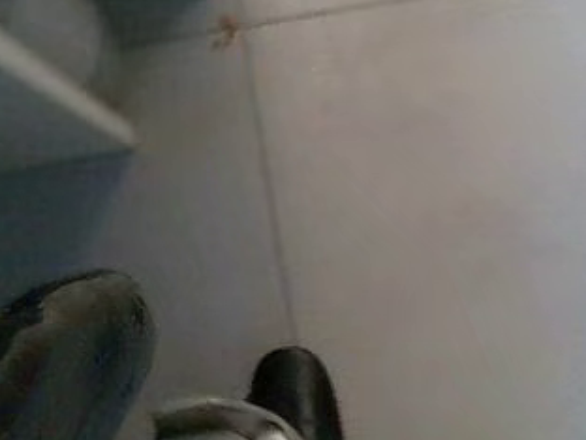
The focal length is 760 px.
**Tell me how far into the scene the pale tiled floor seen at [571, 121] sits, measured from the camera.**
62.6 cm

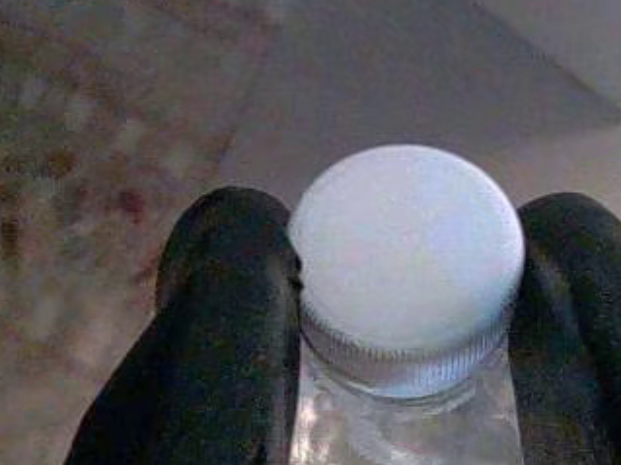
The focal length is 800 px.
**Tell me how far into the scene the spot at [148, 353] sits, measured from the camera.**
7.1 cm

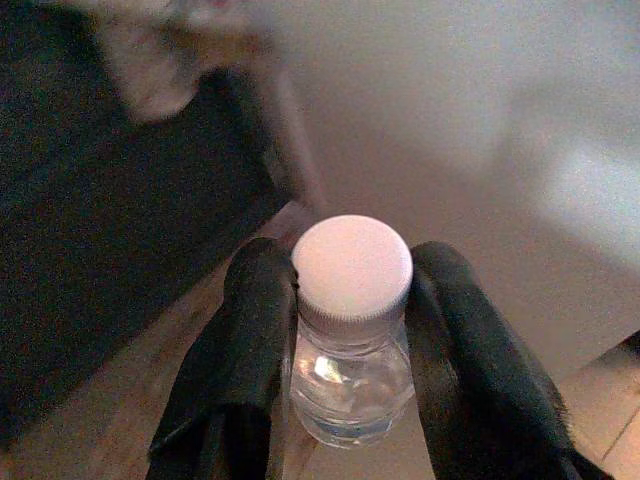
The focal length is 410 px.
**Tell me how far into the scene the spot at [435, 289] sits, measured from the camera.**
7.7 cm

